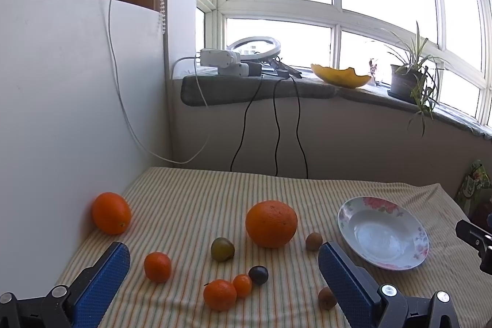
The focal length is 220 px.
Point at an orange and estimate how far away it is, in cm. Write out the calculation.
Position in the image: (270, 222)
Opposite edges: (245, 224), (297, 224)
Size in the image = 297 − 245 = 52 px
Actual size ≈ 7.1 cm
Depth = focal length × actual size ÷ size in the image = 220 × 7.1 ÷ 52 = 30.0 cm
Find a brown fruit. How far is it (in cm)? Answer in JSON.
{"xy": [327, 301], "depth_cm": 20.6}
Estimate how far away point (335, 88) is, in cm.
50.2
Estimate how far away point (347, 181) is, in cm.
45.4
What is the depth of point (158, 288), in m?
0.244
